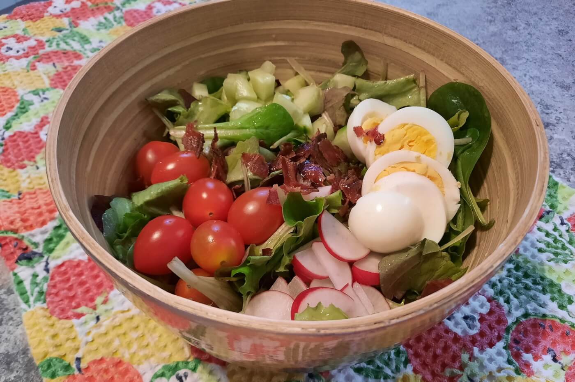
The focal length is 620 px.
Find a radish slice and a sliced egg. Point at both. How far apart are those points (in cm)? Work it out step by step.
Radish slice: at (324, 300), depth ≈ 26.3 cm
Sliced egg: at (417, 168), depth ≈ 30.2 cm
Difference across the image ≈ 7.4 cm
Depth difference = 30.2 - 26.3 = 3.9 cm
Straight-line distance = √(difference across the image² + depth difference²) = √(7.4² + 3.9²) = 8.4 cm
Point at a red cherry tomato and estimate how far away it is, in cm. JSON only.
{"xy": [162, 244], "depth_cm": 28.1}
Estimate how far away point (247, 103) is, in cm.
35.2
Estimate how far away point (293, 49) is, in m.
0.365
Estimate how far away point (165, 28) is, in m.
0.330
